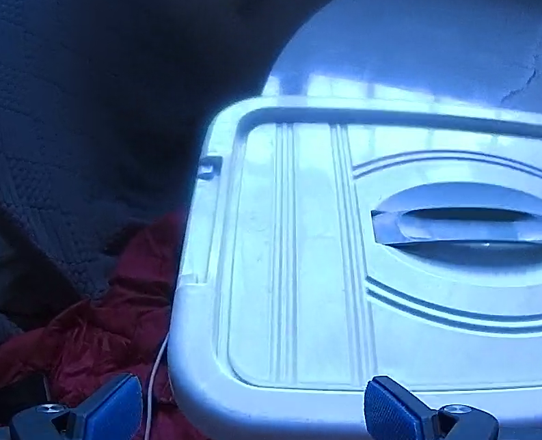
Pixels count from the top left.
Q: Can you tell how far point (171, 201) is from the camera, in cm? Round it. Format: JSON
A: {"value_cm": 73}
Q: Is point (48, 223) nearer to the point the photo was taken from than point (439, 134)? Format: JSON
A: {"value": false}
Q: Estimate the real-world distance between point (96, 109) and point (83, 219). I need it in cm. Round it. Format: JSON
A: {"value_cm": 15}
